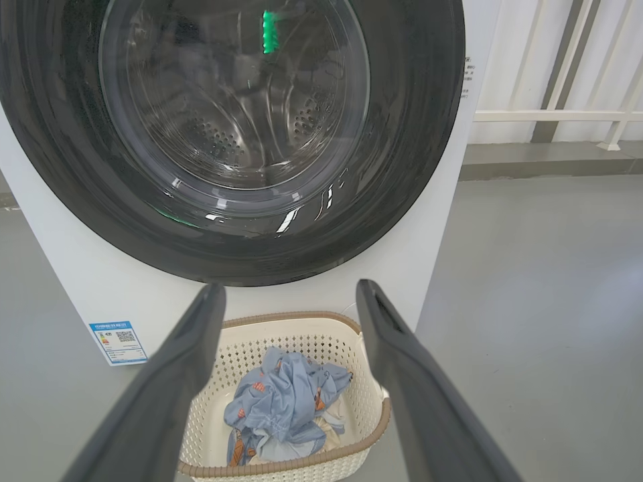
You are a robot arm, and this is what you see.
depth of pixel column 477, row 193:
1240 mm.
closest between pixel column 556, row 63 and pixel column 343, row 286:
Pixel column 343, row 286.
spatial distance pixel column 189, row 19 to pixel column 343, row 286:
415 mm.
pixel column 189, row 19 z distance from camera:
334 mm.
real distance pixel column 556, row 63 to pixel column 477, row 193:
641 mm.
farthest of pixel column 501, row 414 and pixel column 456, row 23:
Pixel column 501, row 414.
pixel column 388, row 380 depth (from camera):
81 mm.
